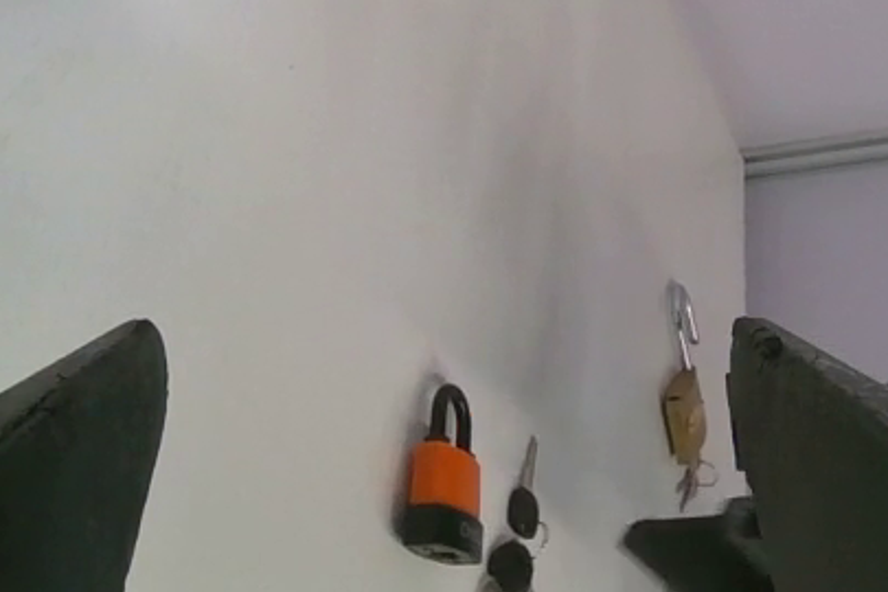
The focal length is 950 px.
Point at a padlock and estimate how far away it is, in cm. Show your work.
Pixel: (441, 529)
Edges: (440, 389), (440, 562)
Size in pixels = 562 - 389 = 173 px
Real size ~ 6.9 cm
Depth = focal length * real size / size in pixels = 950 * 6.9 / 173 = 37.9 cm
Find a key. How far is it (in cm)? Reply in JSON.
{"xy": [507, 579], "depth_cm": 44.3}
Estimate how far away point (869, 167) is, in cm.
103.3
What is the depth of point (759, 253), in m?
1.048
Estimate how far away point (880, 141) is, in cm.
101.9
